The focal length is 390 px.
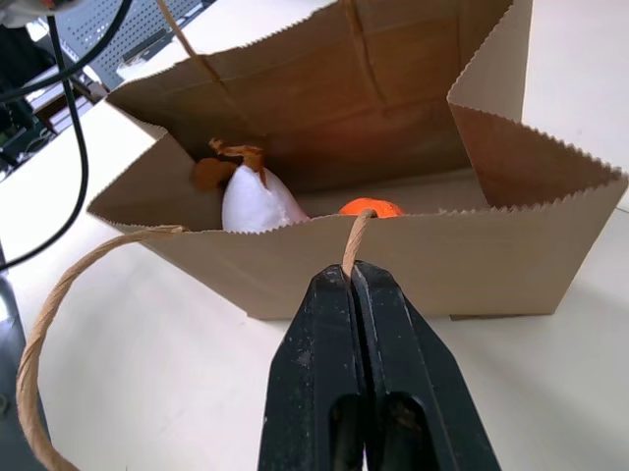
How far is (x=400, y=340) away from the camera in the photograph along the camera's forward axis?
6.5cm

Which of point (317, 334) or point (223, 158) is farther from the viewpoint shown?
point (223, 158)

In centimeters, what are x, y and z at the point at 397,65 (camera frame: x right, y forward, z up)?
(5.0, 21.9, 9.6)

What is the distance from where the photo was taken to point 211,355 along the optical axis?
27.5cm

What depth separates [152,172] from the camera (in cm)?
24.8

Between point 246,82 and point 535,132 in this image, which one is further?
point 246,82

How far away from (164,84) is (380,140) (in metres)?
0.147

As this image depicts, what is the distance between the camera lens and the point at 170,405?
266 millimetres

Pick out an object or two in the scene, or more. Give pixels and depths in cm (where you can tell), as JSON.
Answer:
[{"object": "orange ball toy", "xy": [372, 207]}, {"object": "soft white egg", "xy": [257, 201], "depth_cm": 25.4}]

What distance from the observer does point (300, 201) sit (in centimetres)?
31.9

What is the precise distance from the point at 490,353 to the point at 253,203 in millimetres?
163

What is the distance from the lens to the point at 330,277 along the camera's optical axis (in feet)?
0.270

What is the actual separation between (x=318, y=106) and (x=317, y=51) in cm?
3.8

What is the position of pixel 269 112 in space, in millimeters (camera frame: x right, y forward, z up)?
(-27, 259, 82)

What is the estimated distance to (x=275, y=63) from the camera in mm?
228

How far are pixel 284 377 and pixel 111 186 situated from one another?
201mm

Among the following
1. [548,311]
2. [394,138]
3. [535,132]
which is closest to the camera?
[535,132]

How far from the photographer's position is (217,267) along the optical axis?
0.198m
